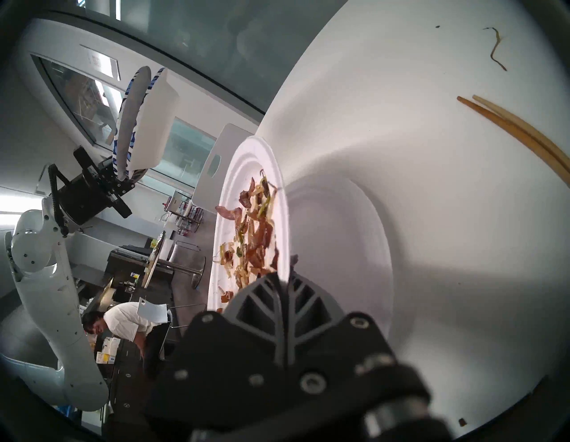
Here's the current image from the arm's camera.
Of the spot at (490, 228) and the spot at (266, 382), the spot at (266, 382) is higher.
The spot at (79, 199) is 27 cm above the table.
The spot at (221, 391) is 11 cm above the table.
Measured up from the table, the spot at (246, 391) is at 11 cm.
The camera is 14 cm above the table.
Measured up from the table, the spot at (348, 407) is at 9 cm.
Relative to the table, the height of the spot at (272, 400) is 10 cm.
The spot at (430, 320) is 0 cm above the table.
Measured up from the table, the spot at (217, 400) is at 11 cm.
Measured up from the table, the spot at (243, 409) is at 11 cm.
